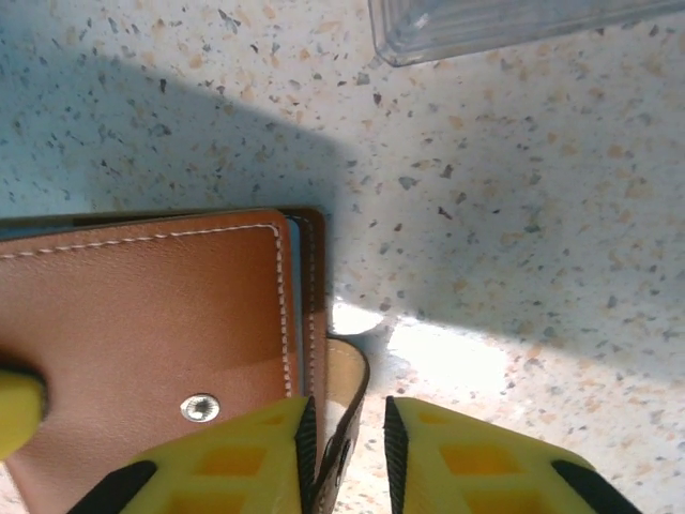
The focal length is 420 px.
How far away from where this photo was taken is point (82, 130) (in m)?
0.125

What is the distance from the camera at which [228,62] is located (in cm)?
10.7

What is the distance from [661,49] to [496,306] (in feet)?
0.211

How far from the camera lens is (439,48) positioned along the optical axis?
93 mm

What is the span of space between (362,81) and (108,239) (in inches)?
2.62

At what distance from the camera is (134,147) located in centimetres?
12.2

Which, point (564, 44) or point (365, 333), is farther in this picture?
point (365, 333)

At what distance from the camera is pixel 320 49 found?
100mm

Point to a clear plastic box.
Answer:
(503, 26)

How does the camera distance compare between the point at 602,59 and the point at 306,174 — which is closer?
the point at 602,59

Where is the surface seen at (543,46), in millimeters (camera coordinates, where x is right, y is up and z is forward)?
(42, 45, 88)

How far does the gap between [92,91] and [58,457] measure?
0.330 ft

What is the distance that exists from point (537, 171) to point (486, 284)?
0.098 ft

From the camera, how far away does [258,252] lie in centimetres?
9.3

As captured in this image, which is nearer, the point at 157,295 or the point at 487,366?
the point at 157,295

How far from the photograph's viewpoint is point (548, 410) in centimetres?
11.4

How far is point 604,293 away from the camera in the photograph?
3.94 inches

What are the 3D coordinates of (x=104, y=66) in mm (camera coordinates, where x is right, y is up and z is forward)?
(-67, 55, 117)
